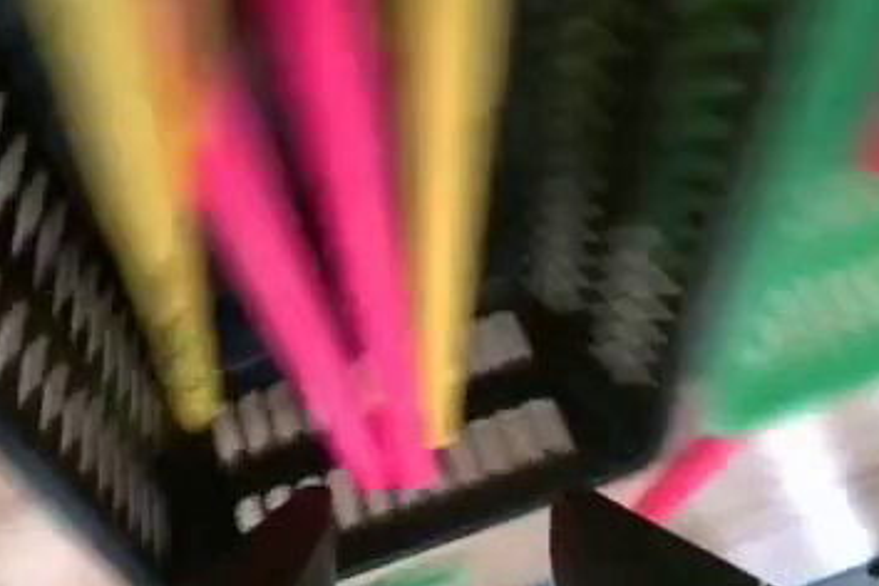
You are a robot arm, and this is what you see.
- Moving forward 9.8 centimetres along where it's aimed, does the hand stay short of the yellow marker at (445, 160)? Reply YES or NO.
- NO
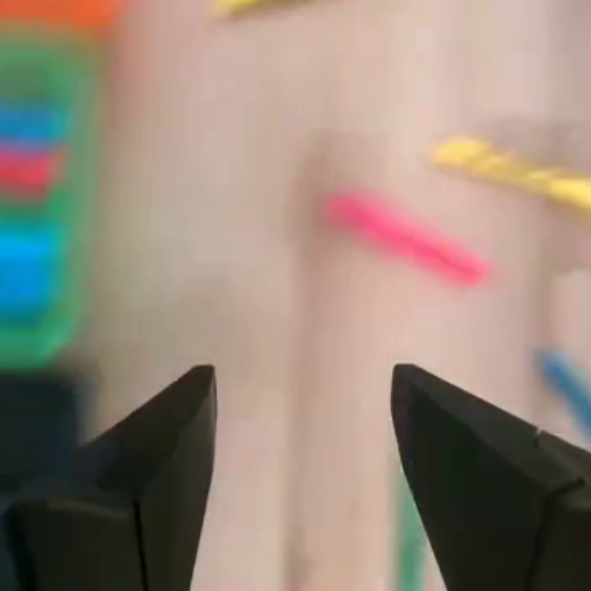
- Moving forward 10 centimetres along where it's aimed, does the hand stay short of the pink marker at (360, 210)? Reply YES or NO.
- YES
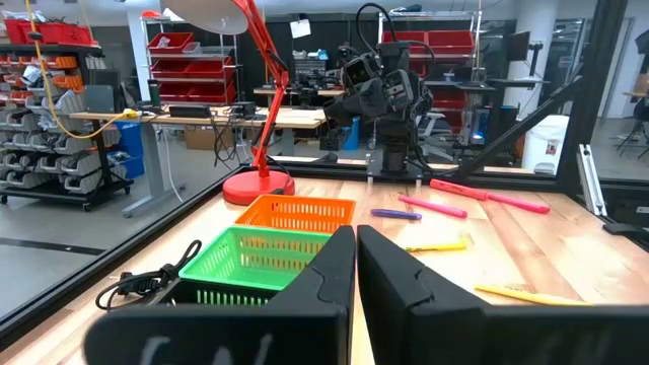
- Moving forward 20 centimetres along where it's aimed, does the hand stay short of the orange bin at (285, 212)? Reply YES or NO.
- YES
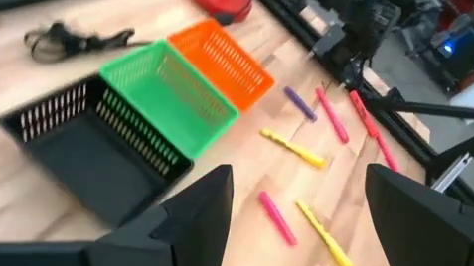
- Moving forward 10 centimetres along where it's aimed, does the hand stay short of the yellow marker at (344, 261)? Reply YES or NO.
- YES
